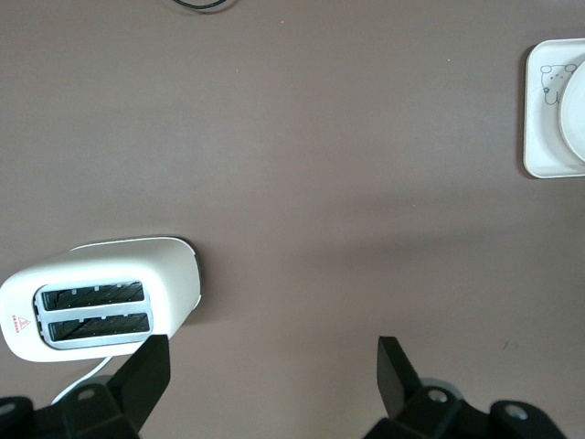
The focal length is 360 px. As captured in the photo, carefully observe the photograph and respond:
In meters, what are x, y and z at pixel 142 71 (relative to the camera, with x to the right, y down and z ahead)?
(-0.245, -0.242, 0.561)

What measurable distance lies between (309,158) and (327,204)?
82 mm

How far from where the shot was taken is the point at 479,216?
612 mm

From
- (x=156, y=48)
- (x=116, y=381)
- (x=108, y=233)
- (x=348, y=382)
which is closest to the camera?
(x=116, y=381)

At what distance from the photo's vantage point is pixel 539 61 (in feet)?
1.89

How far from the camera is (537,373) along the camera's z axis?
25.80 inches

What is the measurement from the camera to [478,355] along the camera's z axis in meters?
0.65

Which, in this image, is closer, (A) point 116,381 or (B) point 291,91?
(A) point 116,381

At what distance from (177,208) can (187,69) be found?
0.22 meters

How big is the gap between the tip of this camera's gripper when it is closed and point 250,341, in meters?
0.49

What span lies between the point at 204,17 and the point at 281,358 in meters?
0.58

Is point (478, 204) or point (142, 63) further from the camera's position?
point (478, 204)

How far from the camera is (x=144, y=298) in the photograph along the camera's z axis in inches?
17.87

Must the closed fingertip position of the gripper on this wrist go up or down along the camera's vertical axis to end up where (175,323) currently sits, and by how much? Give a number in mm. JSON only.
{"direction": "down", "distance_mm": 72}

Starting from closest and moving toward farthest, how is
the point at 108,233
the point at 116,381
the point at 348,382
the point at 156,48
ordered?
the point at 116,381 → the point at 156,48 → the point at 108,233 → the point at 348,382

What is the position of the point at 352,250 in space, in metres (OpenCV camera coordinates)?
(0.098, 0.046, 0.612)

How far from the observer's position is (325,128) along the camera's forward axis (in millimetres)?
583

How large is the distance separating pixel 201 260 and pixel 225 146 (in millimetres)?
196

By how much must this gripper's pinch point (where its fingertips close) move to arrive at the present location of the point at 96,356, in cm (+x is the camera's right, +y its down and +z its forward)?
(-25.2, 11.3, 29.9)

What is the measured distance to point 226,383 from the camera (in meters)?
0.64

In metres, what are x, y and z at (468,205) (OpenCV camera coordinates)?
(0.299, -0.031, 0.609)

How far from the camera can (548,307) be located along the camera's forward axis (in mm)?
639

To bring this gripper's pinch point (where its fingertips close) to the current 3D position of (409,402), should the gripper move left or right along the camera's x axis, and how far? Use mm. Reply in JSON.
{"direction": "right", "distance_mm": 44}

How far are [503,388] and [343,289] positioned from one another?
1.190 ft

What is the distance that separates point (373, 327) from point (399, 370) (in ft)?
1.77

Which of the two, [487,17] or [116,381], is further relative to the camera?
[487,17]

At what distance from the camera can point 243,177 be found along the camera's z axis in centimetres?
59.0
